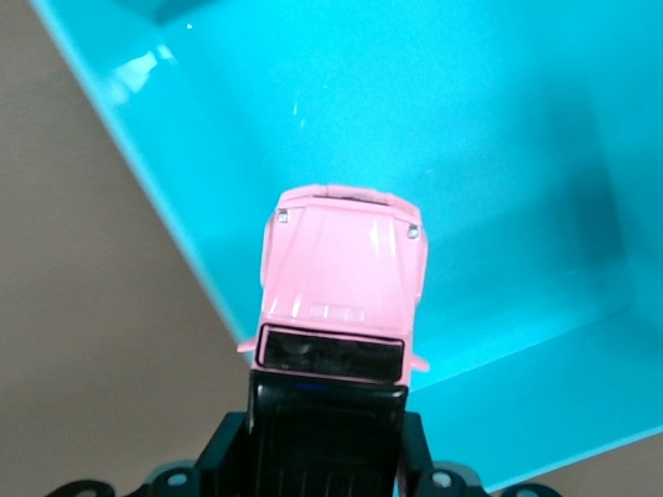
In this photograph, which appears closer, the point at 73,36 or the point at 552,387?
the point at 73,36

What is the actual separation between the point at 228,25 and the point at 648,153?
0.24m

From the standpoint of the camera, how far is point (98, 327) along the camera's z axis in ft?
1.08

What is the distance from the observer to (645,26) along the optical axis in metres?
0.22

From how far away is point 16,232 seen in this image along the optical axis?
12.17 inches

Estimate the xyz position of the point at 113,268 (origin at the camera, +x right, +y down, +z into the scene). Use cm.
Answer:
(-14.1, 1.3, 31.7)

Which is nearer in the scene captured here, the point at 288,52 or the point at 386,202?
the point at 386,202

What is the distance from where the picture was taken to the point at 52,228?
0.31m

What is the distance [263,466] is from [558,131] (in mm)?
249

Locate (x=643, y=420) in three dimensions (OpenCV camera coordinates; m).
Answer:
(0.171, 0.095, 0.249)

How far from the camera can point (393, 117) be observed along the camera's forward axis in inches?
11.17

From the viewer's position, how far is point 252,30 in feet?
0.89

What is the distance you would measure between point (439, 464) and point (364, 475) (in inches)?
0.91

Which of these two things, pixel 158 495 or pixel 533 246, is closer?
pixel 158 495

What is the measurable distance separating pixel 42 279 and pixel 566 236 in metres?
0.34

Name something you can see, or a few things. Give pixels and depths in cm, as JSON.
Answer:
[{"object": "turquoise bin", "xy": [553, 151], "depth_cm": 28.4}, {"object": "pink jeep toy", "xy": [343, 275], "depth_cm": 13.6}]

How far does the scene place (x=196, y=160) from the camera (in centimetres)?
28.8

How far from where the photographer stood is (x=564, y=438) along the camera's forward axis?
0.858ft
